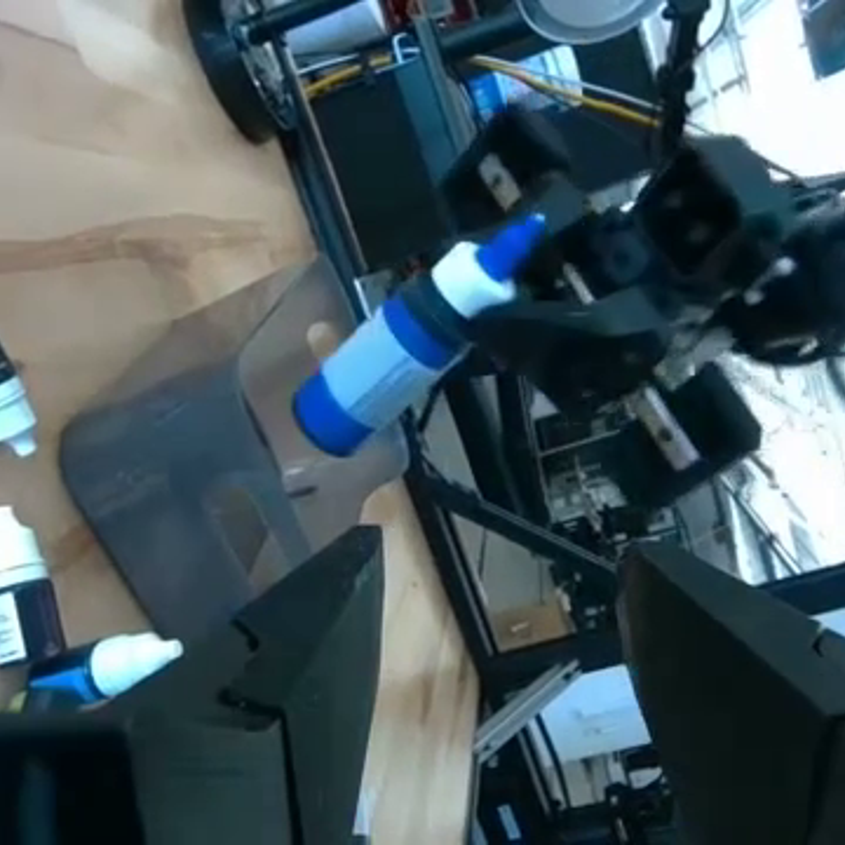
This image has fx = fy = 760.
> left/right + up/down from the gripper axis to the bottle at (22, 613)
Move the gripper 0.114m to the left and 0.052m down.
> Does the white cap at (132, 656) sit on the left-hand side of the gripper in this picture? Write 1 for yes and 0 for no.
1
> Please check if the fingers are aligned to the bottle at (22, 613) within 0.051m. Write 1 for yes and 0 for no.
0
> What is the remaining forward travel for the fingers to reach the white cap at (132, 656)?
Estimated 0.066m.
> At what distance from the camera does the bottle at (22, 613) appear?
Looks like 0.188m.
